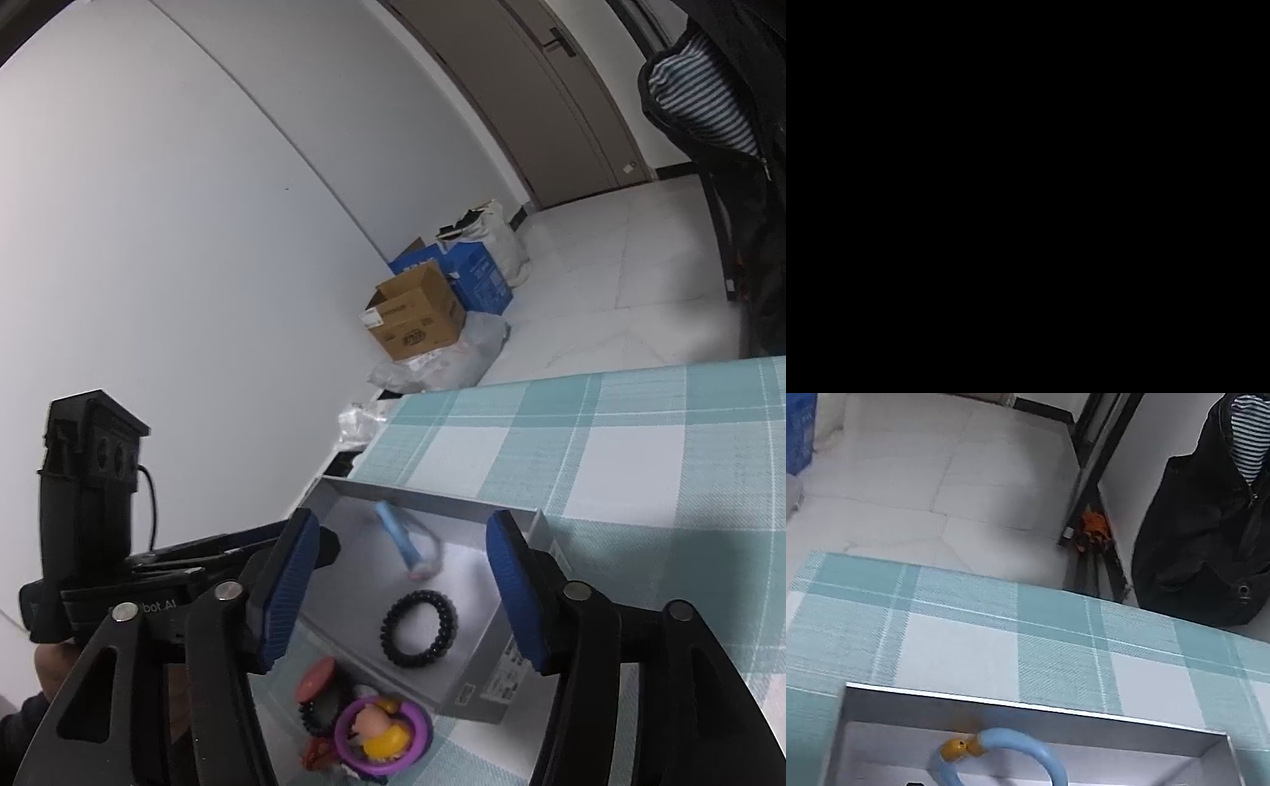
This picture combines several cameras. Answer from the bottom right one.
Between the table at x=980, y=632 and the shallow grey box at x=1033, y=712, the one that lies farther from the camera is the table.
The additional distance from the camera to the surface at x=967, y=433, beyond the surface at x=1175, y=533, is 121.5 centimeters.
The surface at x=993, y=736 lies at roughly 15.5 centimeters from the camera.
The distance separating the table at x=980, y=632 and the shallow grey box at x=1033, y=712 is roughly 12.0 centimeters.
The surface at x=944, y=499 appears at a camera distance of 124.7 centimeters.
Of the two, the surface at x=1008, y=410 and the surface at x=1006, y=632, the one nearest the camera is the surface at x=1006, y=632.
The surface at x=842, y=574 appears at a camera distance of 27.1 centimeters.
